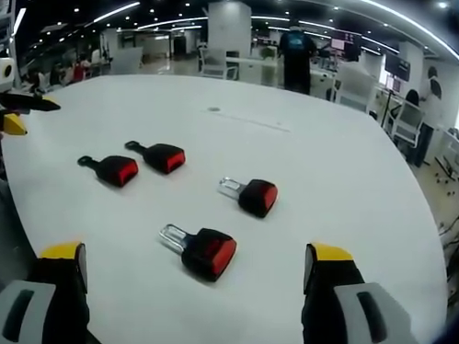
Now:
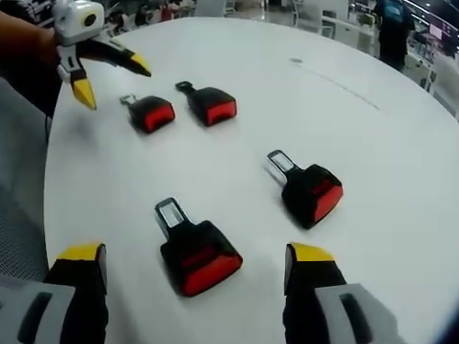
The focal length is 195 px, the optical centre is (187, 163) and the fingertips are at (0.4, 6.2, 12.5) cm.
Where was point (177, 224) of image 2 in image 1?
[184, 237]
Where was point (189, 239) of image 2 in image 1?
[199, 239]
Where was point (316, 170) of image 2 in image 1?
[257, 182]
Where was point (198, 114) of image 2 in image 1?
[154, 165]
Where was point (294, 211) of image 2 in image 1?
[251, 210]
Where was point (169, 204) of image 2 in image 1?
[170, 228]
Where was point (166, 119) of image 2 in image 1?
[132, 173]
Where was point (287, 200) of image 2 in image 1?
[243, 205]
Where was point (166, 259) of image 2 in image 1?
[185, 263]
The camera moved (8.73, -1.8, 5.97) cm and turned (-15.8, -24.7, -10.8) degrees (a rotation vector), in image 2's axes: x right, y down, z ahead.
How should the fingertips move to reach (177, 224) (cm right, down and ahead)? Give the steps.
In image 1: (184, 237)
Lens distortion: small
With the camera's turn undone = (184, 237) rotated by (15.8, 24.7, 10.8) degrees = (261, 189)
Parallax in x = 261 - 177 = 84 px
Pixels from centre = 261 - 187 = 74 px
Depth = (focal length · move right - pixels from centre · move ahead) / parallax = (195 · 8.73 - 74 · 5.97) / 84 = (1702.35 - 441.78) / 84 = 1260.57 / 84 = 15.0 cm
Right of the camera ≈ -0.7 cm
Down from the camera ≈ 4.9 cm
Offset = (right, down, depth) - fingertips = (-0.7, 4.9, 15.0) - (0.4, 6.2, 12.5) = (-1.1, -1.3, 2.5) cm
Would closing now pinch that exact spot? no
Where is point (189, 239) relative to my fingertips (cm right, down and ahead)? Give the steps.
In image 1: (199, 239)
Lens distortion: small
With the camera's turn undone = (199, 239) rotated by (15.8, 24.7, 10.8) degrees = (276, 195)
Parallax in x = 276 - 189 = 87 px
Pixels from centre = 276 - 187 = 89 px
Depth = (focal length · move right - pixels from centre · move ahead) / parallax = (195 · 8.73 - 89 · 5.97) / 87 = (1702.35 - 531.33) / 87 = 1171.02 / 87 = 13.5 cm
Right of the camera ≈ 0.2 cm
Down from the camera ≈ 5.6 cm
Offset = (right, down, depth) - fingertips = (0.2, 5.6, 13.5) - (0.4, 6.2, 12.5) = (-0.2, -0.6, 1.0) cm
Would closing now pinch that exact spot? maybe
